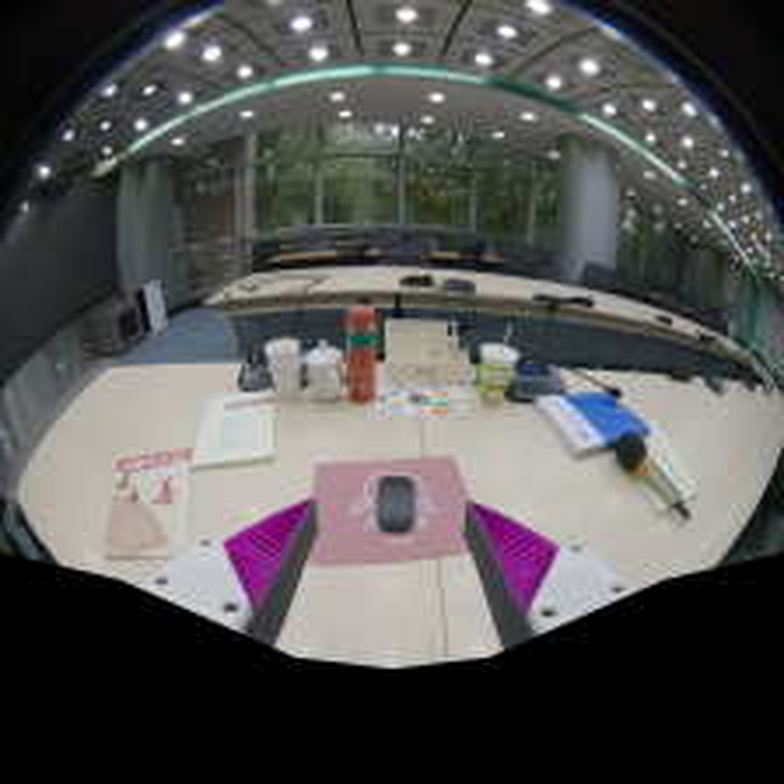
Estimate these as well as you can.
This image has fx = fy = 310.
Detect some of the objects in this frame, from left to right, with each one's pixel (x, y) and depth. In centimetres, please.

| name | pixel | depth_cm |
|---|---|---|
| white paper booklet | [236, 428] | 60.6 |
| white cup | [281, 355] | 64.4 |
| white ceramic teapot | [323, 358] | 67.0 |
| pink mouse pad | [344, 491] | 49.3 |
| red thermos bottle | [358, 316] | 62.2 |
| sticker sheet | [393, 400] | 73.4 |
| black computer mouse | [397, 509] | 43.9 |
| beige box | [414, 351] | 81.7 |
| green white paper cup | [495, 358] | 65.2 |
| blue book | [589, 421] | 62.5 |

